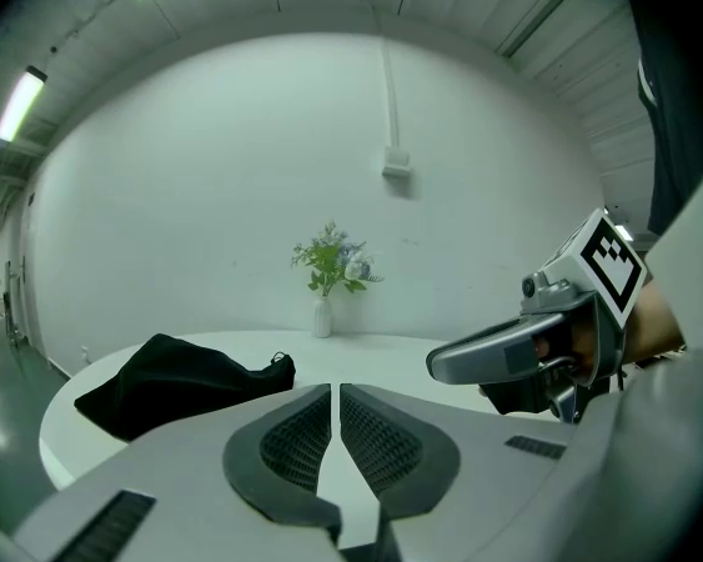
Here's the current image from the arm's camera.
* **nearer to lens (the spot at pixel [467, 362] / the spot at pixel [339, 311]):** the spot at pixel [467, 362]
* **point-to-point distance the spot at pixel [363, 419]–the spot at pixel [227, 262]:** 674 mm
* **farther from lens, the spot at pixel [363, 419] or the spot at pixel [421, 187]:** the spot at pixel [421, 187]
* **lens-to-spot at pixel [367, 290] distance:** 630 mm
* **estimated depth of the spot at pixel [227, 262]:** 576 mm
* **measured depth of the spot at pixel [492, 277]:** 686 mm
